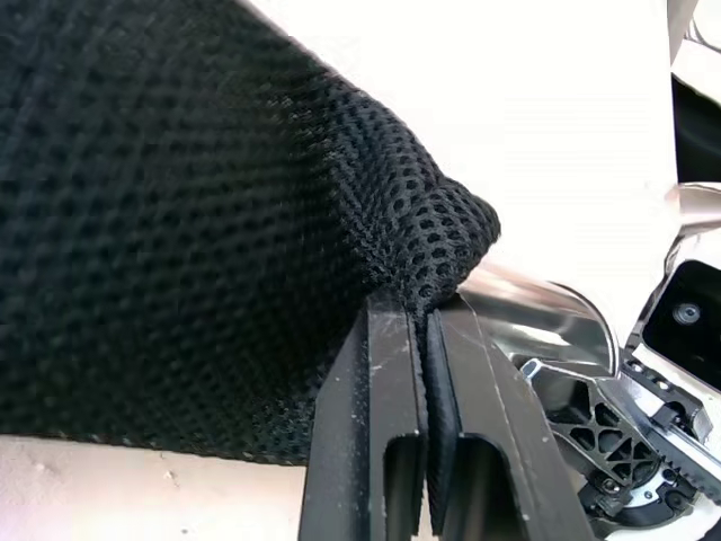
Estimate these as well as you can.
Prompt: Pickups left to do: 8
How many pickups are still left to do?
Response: 8 pickups

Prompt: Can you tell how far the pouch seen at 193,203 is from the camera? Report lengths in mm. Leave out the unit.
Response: 73

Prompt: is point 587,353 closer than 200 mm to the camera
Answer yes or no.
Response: Yes

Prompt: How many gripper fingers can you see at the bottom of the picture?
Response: Two fingers

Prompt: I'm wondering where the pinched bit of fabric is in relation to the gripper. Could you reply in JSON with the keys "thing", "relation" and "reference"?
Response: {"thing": "pinched bit of black mesh fabric", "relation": "between", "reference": "gripper's two fingers"}

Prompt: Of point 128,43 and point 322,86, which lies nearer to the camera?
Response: point 128,43

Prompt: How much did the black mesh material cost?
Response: The photo can't show what it cost, so I can't tell.

